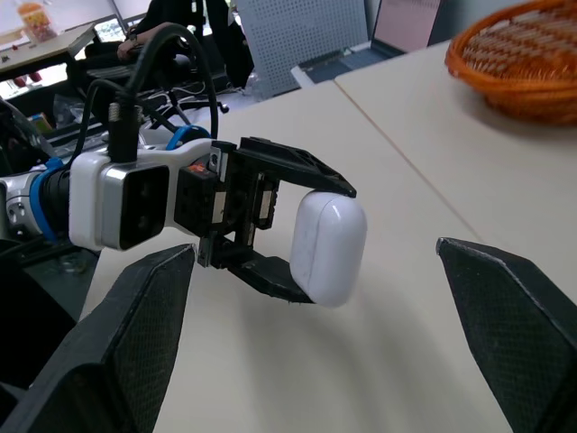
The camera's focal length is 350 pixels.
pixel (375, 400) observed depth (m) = 0.24
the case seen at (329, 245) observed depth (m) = 0.14
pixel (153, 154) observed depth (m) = 0.20
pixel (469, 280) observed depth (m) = 0.09
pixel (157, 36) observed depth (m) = 0.19
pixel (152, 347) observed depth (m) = 0.07
